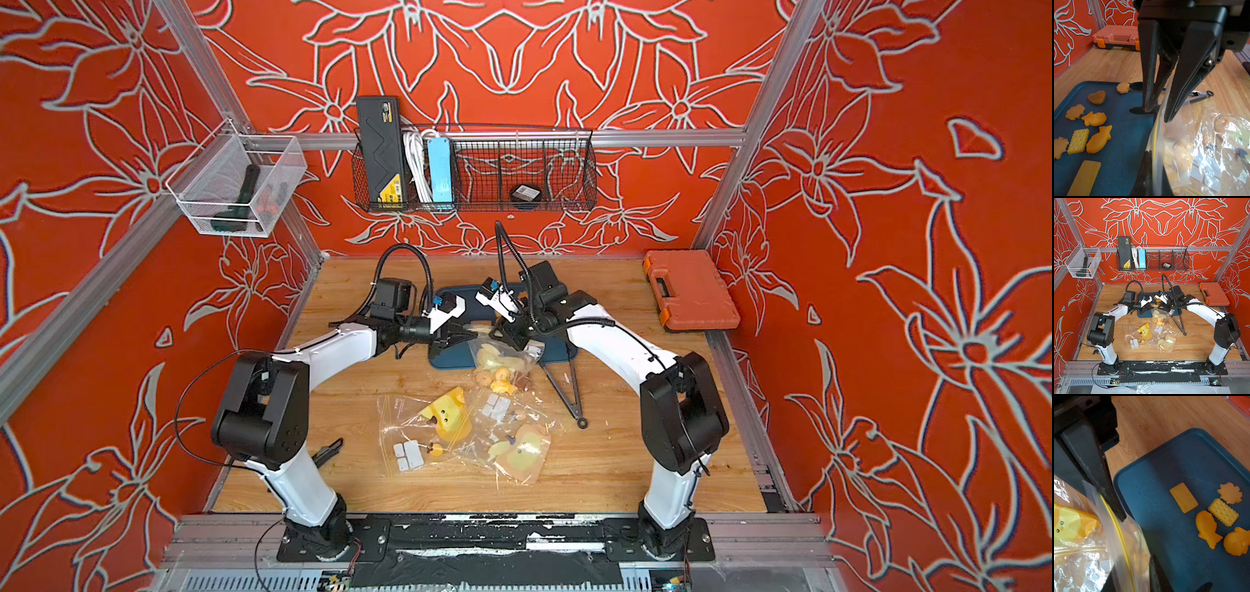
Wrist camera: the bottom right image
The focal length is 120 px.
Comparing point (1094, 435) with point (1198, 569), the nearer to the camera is point (1094, 435).
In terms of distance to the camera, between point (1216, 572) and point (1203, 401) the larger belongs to point (1203, 401).
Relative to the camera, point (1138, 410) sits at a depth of 37 cm.
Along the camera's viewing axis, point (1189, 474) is 29 cm out.
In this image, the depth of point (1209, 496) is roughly 28 cm.
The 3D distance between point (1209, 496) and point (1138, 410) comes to 31 cm.
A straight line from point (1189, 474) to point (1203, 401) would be 24 cm long.
